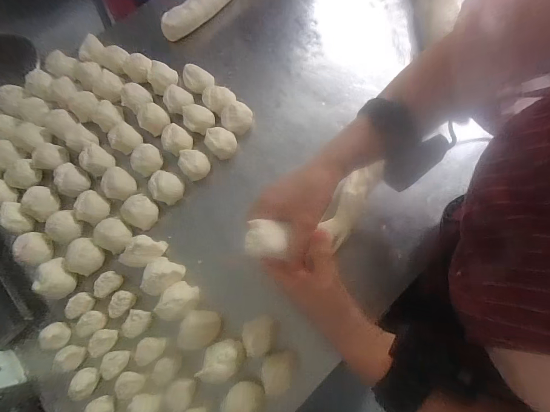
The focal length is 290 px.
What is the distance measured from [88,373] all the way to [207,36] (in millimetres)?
638

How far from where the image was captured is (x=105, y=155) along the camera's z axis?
50.4 cm

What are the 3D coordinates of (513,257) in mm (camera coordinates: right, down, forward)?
(156, 33, 192)

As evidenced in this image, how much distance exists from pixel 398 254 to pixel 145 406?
0.393 metres

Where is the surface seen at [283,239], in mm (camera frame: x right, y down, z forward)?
(9, 36, 312)

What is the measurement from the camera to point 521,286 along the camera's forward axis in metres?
0.182

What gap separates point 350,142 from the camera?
0.314 metres

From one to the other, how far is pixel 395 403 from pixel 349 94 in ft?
1.534

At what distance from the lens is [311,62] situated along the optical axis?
0.568 m

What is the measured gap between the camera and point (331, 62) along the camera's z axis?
1.880 ft

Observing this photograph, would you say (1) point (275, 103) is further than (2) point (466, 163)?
Yes

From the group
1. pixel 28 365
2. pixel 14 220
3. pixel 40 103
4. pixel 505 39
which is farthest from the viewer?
pixel 40 103

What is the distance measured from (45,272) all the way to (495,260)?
21.29 inches

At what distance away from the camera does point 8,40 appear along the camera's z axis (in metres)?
1.061

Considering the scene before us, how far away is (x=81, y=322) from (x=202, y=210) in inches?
9.10

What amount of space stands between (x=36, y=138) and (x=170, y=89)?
0.846 feet

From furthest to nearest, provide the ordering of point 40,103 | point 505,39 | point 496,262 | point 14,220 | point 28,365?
point 40,103 → point 14,220 → point 28,365 → point 505,39 → point 496,262

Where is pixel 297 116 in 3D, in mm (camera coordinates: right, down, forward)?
(39, -160, 524)

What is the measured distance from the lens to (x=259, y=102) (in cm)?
53.6

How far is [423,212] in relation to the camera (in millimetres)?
448

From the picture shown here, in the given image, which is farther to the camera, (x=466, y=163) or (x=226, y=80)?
(x=226, y=80)

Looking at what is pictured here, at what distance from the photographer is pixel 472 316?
8.41 inches

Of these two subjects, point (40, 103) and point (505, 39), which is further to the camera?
point (40, 103)
